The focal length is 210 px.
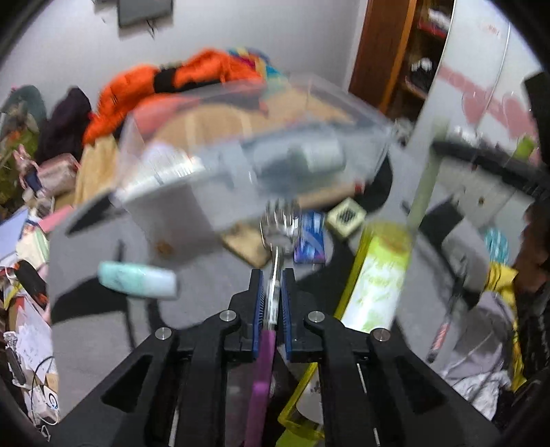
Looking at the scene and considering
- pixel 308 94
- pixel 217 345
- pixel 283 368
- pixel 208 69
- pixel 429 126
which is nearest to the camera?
pixel 217 345

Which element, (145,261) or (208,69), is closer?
(145,261)

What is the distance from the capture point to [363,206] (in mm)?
215

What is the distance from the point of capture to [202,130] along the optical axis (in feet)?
0.812

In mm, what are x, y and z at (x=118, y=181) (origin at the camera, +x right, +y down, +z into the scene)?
(-111, -29, 117)

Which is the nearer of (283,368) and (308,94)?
(283,368)

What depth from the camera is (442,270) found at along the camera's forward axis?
17.6cm

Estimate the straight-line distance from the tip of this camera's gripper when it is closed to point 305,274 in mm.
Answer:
45

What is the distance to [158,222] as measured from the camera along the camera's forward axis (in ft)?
0.465

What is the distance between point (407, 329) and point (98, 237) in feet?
1.028

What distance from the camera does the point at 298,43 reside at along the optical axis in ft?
4.769

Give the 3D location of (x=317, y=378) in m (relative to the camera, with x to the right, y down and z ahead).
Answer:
(0.025, 0.092, 0.098)

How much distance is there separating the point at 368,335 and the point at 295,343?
0.094 ft

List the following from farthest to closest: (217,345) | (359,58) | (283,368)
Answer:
(359,58)
(283,368)
(217,345)

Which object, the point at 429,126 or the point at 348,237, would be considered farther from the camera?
the point at 429,126

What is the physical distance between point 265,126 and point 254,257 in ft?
0.682

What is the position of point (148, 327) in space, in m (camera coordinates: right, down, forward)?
(-0.100, 0.082, 0.129)

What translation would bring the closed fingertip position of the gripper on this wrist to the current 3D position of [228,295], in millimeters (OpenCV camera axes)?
(-36, 21, 22)

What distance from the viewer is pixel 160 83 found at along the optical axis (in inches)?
19.10

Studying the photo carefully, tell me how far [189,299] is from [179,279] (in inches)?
0.77

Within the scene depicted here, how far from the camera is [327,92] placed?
0.238 m

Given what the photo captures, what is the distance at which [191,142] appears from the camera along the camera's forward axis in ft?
0.824

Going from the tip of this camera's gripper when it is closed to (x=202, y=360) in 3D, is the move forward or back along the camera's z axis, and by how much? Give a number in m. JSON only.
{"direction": "back", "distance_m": 0.078}

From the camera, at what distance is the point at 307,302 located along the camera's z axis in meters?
0.088

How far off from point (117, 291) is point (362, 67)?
2.586m

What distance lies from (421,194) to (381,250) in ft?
0.234

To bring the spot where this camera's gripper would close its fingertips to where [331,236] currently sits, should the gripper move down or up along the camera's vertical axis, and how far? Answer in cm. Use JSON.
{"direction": "up", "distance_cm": 2.2}
